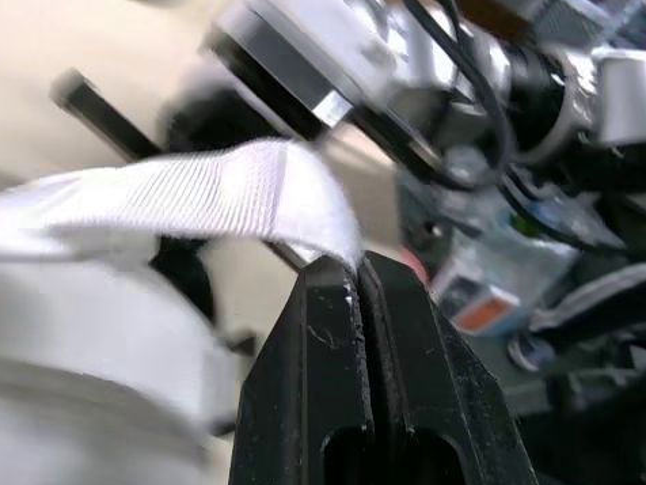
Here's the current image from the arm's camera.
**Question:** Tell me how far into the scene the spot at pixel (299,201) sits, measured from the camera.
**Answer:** 97 mm

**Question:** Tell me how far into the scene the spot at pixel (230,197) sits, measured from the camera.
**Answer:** 95 mm

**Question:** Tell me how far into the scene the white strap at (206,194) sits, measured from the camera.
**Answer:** 97 mm

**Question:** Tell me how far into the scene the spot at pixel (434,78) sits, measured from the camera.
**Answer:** 228 mm

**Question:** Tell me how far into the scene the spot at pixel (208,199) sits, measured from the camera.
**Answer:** 96 mm

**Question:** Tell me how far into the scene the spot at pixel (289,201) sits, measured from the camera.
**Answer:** 96 mm

